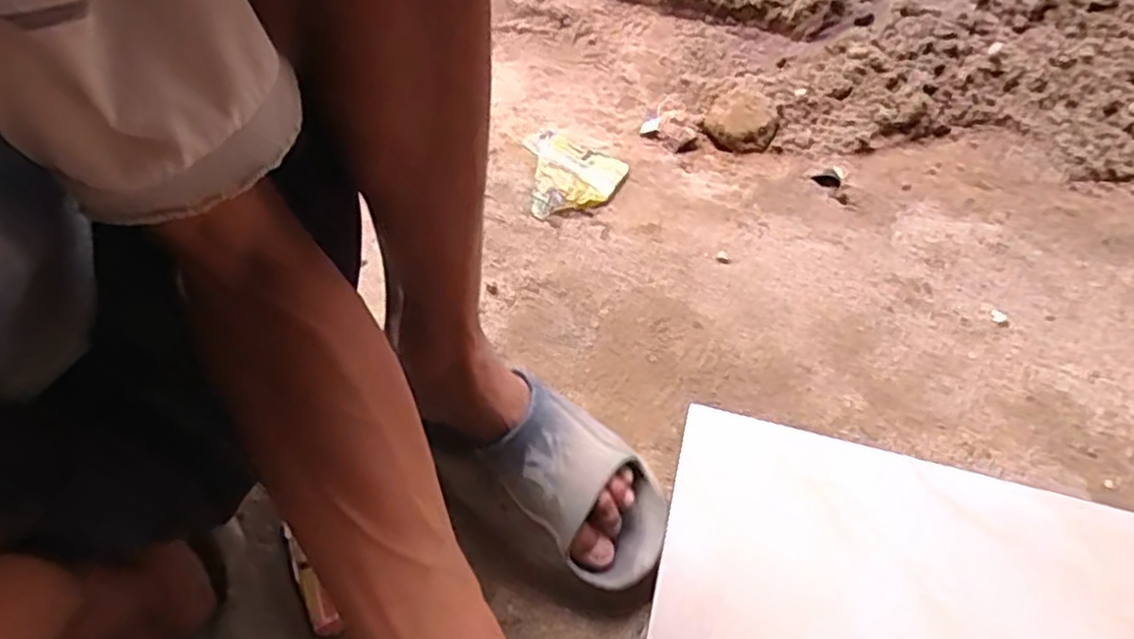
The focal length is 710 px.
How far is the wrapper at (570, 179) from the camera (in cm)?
80.8
